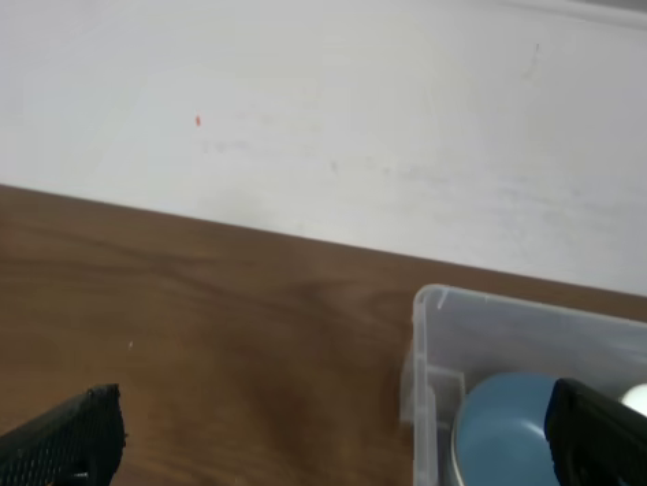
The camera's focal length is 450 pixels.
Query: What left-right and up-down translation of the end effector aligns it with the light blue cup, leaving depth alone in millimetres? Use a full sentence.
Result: To center the light blue cup on the tool axis, the gripper moves 173 mm to the right and 308 mm down.
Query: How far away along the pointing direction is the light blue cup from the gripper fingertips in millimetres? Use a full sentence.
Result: Looking down the gripper's axis, the fingertips are behind the light blue cup by 230 mm.
